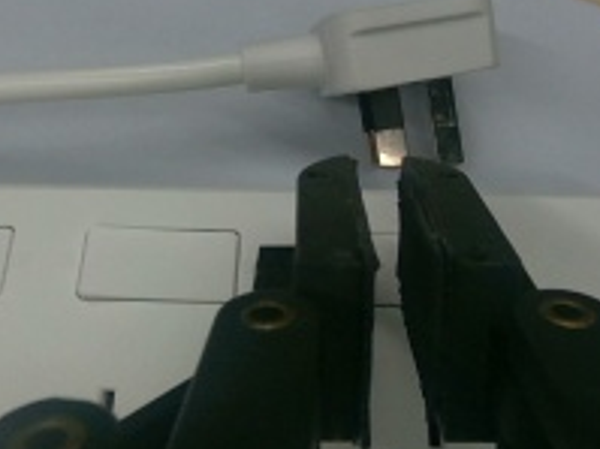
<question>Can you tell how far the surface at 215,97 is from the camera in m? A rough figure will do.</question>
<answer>0.16</answer>
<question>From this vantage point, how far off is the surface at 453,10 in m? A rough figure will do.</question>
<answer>0.13</answer>
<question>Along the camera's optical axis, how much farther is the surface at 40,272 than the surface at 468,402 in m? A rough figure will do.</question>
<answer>0.05</answer>
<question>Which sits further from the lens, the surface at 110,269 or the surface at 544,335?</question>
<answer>surface at 110,269</answer>
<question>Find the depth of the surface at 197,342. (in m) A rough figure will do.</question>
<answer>0.12</answer>
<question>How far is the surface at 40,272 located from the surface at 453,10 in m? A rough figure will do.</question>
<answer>0.09</answer>
